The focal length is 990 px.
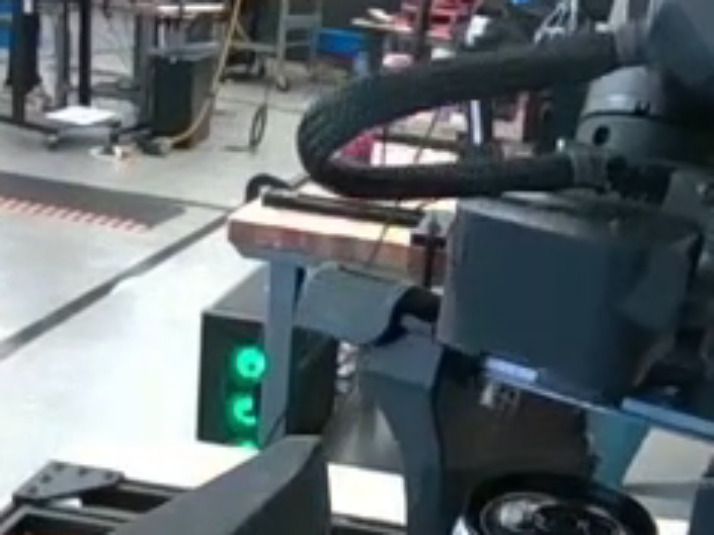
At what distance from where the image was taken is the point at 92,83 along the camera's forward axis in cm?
612.4

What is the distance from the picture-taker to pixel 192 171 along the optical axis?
559.3 centimetres

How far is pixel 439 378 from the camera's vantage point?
279mm

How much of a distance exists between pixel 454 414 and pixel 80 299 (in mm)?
3646

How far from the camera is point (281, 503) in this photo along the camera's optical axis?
0.306 ft

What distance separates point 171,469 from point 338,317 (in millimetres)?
623

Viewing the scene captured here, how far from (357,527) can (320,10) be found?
5209 mm

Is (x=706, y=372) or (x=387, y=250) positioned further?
(x=387, y=250)

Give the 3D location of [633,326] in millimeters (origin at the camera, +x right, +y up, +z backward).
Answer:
(61, -13, -209)

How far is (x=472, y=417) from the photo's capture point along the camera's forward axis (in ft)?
0.942

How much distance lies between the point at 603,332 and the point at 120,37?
20.483 ft

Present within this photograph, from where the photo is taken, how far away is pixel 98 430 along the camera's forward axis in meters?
2.859

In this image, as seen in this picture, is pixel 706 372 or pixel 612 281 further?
pixel 706 372

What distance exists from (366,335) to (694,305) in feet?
0.313

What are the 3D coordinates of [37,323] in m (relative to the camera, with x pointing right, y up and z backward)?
(-1.031, -0.194, -3.552)

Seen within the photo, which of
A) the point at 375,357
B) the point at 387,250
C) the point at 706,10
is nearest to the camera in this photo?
the point at 706,10

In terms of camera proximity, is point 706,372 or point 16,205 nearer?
point 706,372

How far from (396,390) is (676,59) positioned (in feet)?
0.411

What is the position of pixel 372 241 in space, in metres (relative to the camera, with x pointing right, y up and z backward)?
(0.036, 0.044, -1.782)

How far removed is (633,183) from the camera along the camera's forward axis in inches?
10.12

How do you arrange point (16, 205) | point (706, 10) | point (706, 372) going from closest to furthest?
point (706, 10), point (706, 372), point (16, 205)

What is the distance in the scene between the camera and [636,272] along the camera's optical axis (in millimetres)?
206

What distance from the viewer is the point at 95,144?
596.2cm
